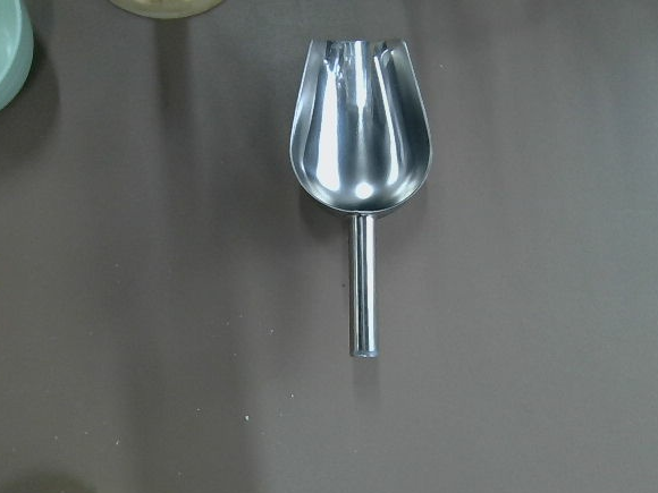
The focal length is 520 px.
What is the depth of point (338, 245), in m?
0.39
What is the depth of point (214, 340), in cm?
38.9
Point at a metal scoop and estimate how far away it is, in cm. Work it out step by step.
Pixel: (362, 137)
Endpoints: (360, 41), (360, 356)
Span in pixels = 356 - 41 = 315 px
Actual span ≈ 22.9 cm
Distance = focal length * actual span / span in pixels = 520 * 22.9 / 315 = 37.8 cm
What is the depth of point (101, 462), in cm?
38.5
